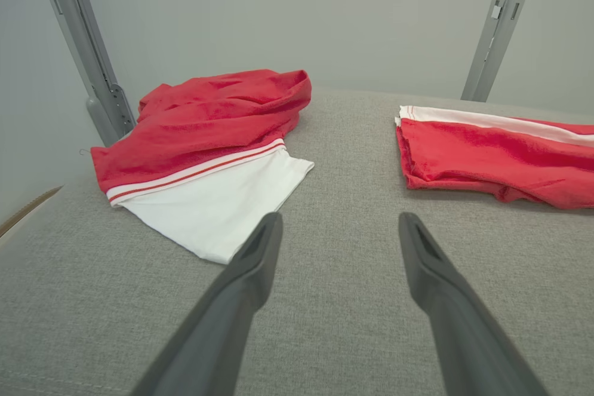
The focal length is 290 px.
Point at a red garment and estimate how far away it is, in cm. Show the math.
Position in the image: (215, 117)
Edge pixels: (93, 158), (310, 89)
Size in the image = √((310 - 93)² + (158 - 89)²) = 228 px
Real size ≈ 22.6 cm
Depth = focal length · real size / size in the image = 290 · 22.6 / 228 = 28.7 cm
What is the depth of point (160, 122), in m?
0.277
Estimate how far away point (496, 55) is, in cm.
73.1
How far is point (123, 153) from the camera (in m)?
0.256
